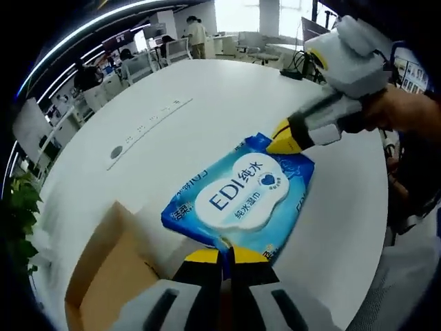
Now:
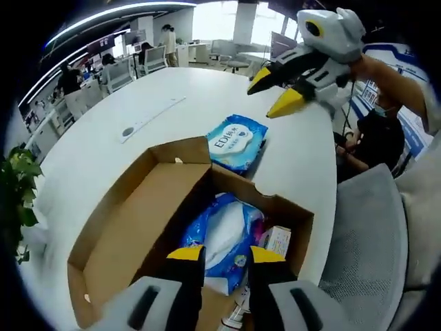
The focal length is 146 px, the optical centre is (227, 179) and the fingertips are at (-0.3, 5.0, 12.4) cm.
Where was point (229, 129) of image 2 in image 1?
[244, 166]
